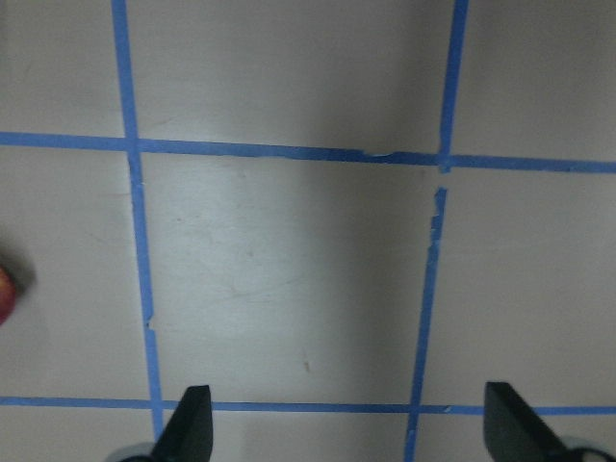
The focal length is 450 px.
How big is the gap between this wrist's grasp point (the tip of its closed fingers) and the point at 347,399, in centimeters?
27.7

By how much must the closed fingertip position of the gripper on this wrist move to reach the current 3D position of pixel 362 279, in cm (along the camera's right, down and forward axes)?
(3.2, -1.8, 21.9)

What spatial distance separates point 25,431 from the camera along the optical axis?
0.418 metres

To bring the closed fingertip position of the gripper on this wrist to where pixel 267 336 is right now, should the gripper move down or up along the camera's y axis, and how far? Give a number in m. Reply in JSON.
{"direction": "down", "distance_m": 0.034}

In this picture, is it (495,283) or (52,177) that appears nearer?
(52,177)

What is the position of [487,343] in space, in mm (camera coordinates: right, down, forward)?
(160, 100, 404)

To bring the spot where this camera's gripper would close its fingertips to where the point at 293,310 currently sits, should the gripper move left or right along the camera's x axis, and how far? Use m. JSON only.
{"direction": "left", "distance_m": 0.028}

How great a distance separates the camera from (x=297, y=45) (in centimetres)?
31.8

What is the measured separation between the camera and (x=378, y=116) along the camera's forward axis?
336 mm

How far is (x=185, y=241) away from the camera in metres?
0.362

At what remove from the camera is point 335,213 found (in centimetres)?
35.9

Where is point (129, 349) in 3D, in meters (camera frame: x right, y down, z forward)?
(-0.160, 0.103, 0.393)

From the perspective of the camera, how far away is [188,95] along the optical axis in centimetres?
32.6

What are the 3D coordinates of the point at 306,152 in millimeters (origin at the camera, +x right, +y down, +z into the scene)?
(-3, -62, 343)

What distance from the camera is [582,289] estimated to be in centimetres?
38.9

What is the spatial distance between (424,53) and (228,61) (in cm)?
14.2

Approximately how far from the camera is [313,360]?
15.86 inches

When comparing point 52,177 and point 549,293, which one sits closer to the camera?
point 52,177

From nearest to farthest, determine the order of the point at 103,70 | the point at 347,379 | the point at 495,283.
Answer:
the point at 103,70 → the point at 495,283 → the point at 347,379

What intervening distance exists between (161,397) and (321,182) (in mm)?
248

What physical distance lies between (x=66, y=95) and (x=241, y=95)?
0.413 feet

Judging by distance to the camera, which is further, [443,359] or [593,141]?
[443,359]

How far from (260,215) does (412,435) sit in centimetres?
26.5

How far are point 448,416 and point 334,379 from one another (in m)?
0.119

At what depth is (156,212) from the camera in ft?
1.161

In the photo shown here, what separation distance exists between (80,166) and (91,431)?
0.254 metres

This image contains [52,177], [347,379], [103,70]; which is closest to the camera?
[103,70]
